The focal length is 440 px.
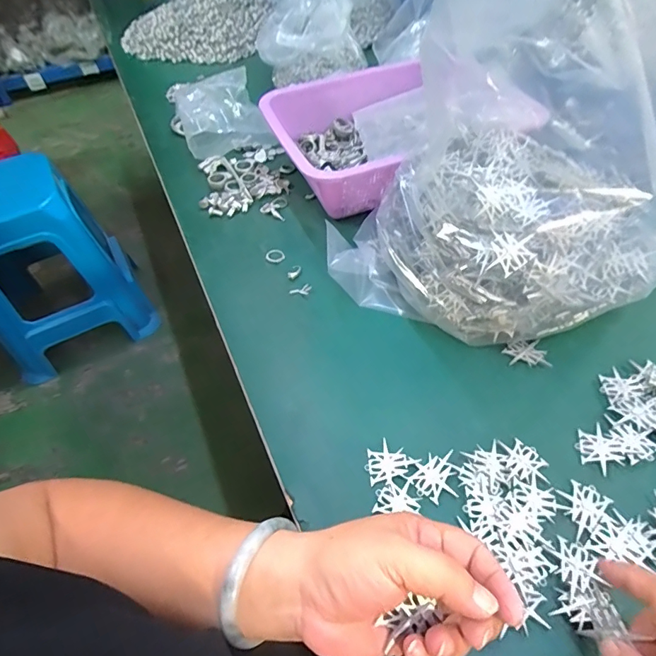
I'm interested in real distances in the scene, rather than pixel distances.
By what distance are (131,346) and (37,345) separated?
23.5 centimetres

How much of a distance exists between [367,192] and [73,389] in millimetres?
1136

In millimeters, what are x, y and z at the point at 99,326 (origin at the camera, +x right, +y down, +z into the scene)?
(-653, -5, 1244)

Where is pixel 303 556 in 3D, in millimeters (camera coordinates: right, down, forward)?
(-13, 122, 232)

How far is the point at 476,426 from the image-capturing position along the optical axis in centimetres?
34.9

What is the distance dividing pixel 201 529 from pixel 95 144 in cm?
219.8

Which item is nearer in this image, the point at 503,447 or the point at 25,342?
the point at 503,447

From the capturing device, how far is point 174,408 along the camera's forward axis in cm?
118.7

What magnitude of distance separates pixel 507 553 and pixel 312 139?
0.517 m

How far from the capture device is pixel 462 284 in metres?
0.342

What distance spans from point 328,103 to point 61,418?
1114 mm

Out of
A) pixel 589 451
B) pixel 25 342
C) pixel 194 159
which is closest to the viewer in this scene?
pixel 589 451

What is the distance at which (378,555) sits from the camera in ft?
0.713

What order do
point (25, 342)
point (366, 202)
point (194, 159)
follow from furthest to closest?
point (25, 342) > point (194, 159) > point (366, 202)

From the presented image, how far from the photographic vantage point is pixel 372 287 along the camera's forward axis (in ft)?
1.442

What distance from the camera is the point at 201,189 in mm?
577

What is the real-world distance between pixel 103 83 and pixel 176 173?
6.861 feet

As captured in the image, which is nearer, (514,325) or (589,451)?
(589,451)

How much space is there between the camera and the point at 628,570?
23.1 centimetres

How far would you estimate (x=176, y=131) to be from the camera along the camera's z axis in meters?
0.653

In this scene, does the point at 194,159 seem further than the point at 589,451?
Yes

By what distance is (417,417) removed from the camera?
1.182ft

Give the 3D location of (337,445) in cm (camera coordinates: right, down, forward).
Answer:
(0.8, 9.5, 35.3)
